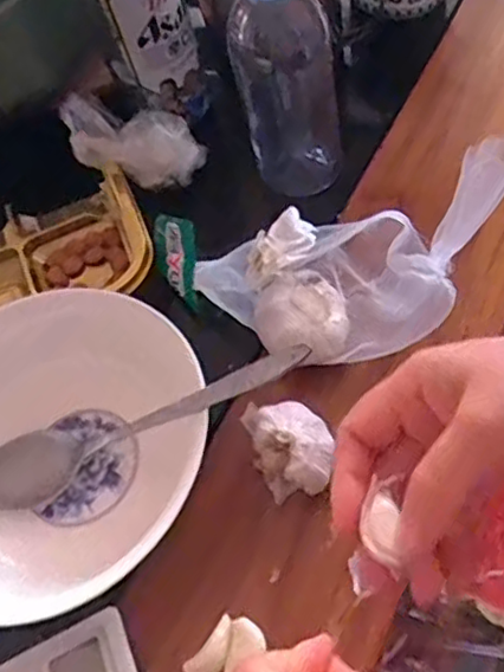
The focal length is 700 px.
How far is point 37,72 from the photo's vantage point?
495mm

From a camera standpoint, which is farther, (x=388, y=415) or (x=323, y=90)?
(x=323, y=90)

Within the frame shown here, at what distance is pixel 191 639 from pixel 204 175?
1.149 ft

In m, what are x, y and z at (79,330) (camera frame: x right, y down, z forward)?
(-0.093, -0.005, 0.407)

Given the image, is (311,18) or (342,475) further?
(311,18)

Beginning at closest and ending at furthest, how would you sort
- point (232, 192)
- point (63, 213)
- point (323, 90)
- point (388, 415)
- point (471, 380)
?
1. point (471, 380)
2. point (388, 415)
3. point (323, 90)
4. point (63, 213)
5. point (232, 192)

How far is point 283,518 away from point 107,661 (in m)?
0.103

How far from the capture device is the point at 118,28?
436 millimetres

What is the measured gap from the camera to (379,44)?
549mm

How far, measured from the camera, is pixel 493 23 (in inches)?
21.51

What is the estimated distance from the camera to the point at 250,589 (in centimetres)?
38.6

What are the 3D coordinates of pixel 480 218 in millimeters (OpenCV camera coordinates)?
(144, -73, 423)

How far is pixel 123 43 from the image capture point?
446 millimetres

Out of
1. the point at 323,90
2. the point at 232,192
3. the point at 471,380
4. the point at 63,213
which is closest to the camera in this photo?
the point at 471,380

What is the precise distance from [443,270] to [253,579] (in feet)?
0.644

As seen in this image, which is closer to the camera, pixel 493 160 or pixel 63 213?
pixel 493 160

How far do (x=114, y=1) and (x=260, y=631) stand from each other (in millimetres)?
360

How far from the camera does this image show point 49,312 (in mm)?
400

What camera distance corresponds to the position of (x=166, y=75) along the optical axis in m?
0.471

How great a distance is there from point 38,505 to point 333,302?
19.2cm

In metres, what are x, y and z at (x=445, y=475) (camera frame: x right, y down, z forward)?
(0.073, 0.051, 0.267)

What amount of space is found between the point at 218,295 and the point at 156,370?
0.056m

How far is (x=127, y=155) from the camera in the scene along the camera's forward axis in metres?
0.477
